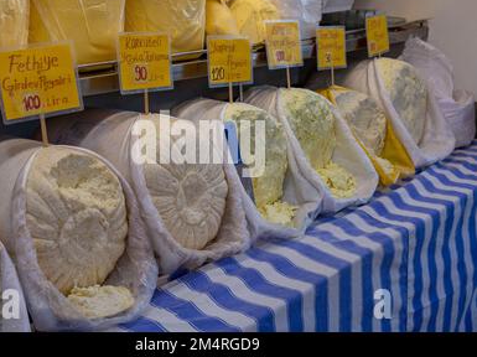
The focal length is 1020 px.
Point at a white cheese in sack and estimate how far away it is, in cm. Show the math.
Pixel: (76, 223)
Edge pixels: (61, 148), (94, 316)
Size in the image = sqrt((94 - 61)^2 + (316 - 148)^2) = 171 px
True size: about 34.9 cm
Depth = focal length * true size / size in the image = 1020 * 34.9 / 171 = 208.2 cm
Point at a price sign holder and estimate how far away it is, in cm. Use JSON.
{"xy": [37, 83], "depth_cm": 209.3}
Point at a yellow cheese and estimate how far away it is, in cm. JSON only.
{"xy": [218, 14], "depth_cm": 264.7}
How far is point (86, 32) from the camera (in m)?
2.227
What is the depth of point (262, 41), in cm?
276.9
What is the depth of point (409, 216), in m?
2.705
